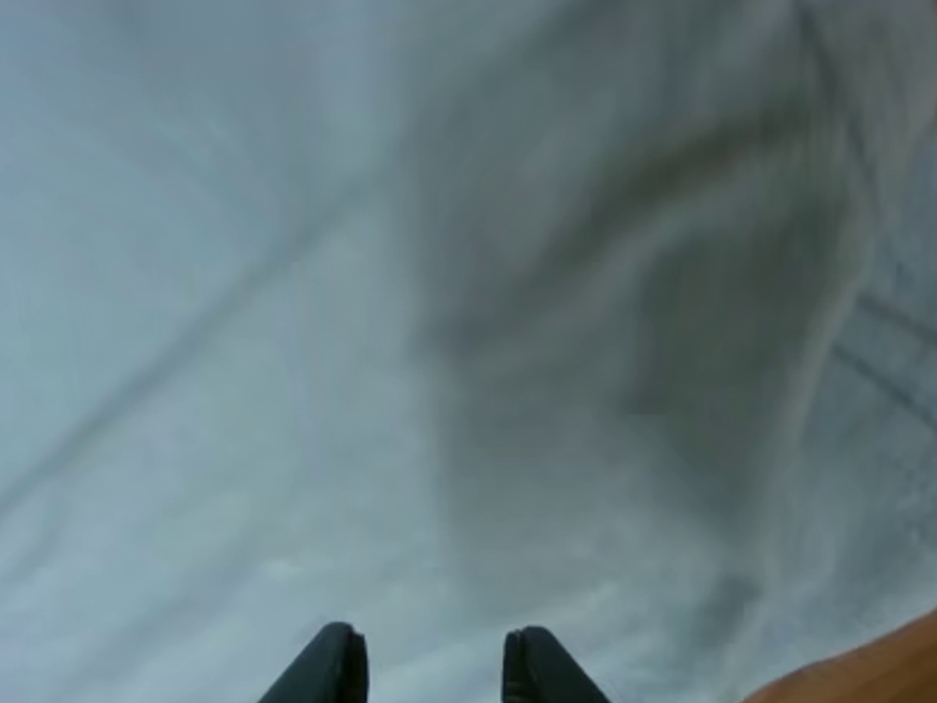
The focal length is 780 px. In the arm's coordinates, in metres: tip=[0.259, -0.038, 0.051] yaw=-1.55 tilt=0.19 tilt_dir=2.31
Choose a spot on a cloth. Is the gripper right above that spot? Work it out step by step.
Cloth: pixel (447, 301)
Spot straight below the gripper: (481, 397)
Error right in the picture ≈ -0.008 m
Error up in the picture ≈ 0.019 m
Picture right, in the arm's axes = (cos(yaw), sin(yaw)) = (cos(-1.55), sin(-1.55)) = (0.021, -1.000)
Picture up, in the arm's axes = (-sin(yaw), cos(yaw)) = (1.000, 0.021)
Move = error right × picture right + error up × picture up = -0.008 × (0.021, -1.000) + 0.019 × (1.000, 0.021) = (0.019, 0.008) m
Goal = tip + move = (0.259, -0.038) + (0.019, 0.008) = (0.278, -0.030) m
Distance to move = √(0.019² + 0.008²) = 0.021 m
Lined up (within 0.02 m)? 0.021 ≥ 0.02, so no
